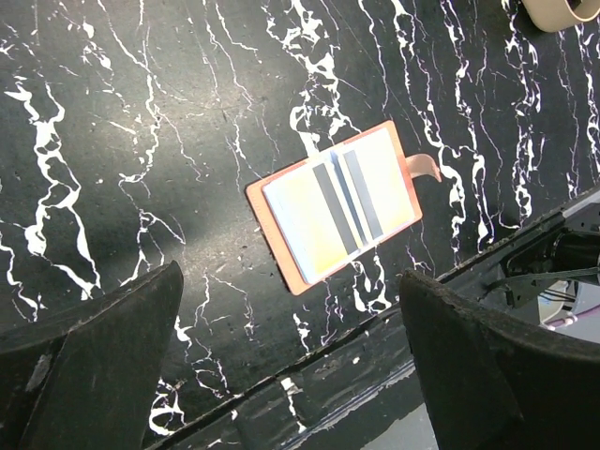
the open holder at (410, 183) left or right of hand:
right
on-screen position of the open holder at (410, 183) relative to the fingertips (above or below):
above
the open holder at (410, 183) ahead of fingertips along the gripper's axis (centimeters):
18.6
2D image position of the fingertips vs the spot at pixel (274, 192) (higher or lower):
lower
